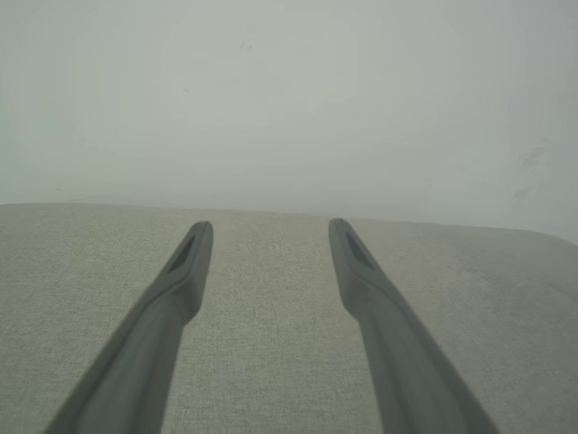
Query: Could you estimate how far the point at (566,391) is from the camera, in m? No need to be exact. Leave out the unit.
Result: 0.26
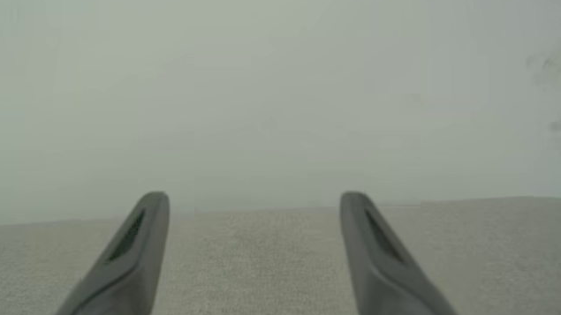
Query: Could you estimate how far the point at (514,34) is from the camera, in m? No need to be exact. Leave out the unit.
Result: 0.59
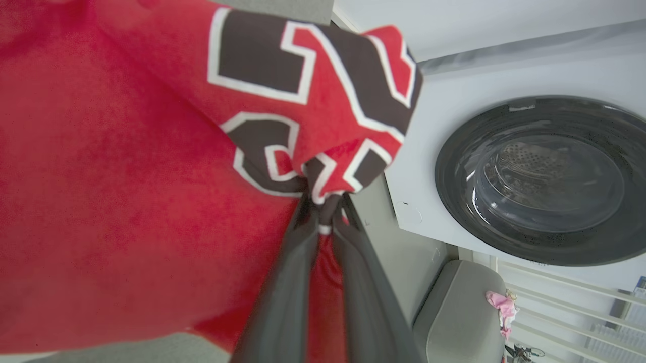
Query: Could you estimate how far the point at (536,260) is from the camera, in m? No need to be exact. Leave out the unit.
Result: 0.71
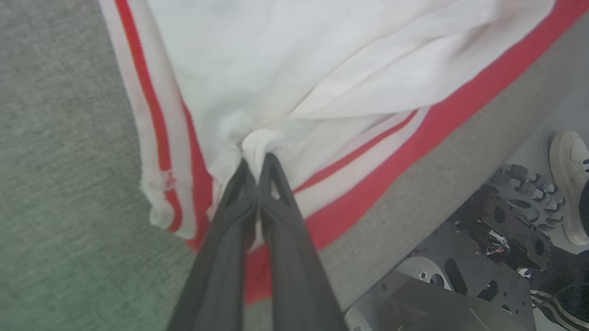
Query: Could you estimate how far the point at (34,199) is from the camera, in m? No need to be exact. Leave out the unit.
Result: 0.07
